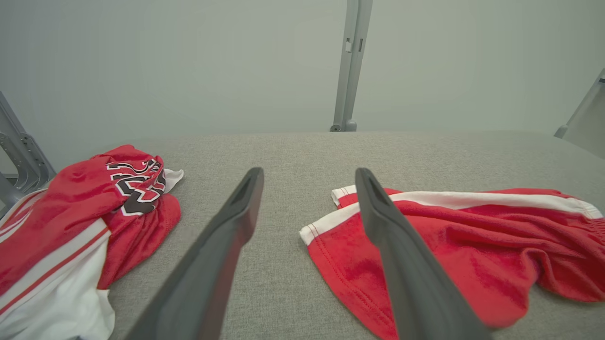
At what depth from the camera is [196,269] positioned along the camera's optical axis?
61mm

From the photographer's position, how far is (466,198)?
23.6cm

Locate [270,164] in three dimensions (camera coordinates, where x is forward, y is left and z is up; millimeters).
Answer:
(355, 49, -2)

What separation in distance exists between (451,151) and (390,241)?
42.5 cm

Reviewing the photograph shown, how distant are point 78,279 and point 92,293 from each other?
1.6 centimetres

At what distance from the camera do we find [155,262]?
0.723ft

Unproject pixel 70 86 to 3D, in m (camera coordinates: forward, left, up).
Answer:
(0.607, 0.640, 0.211)

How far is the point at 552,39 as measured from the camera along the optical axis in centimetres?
71.2

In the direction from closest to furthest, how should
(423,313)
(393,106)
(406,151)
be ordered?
(423,313) < (406,151) < (393,106)

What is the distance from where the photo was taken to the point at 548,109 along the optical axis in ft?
2.861

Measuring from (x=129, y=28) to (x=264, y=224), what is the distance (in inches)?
24.88

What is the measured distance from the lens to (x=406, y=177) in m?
0.339

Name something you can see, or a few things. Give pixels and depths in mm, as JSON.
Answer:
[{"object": "jersey", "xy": [71, 213], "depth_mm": 186}, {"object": "garment", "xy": [472, 245], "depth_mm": 213}]

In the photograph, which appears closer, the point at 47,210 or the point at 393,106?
the point at 47,210

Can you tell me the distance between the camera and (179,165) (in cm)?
34.7

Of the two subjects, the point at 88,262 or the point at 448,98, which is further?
the point at 448,98

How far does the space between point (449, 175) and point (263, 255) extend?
29.8cm

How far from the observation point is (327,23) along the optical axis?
0.613 meters
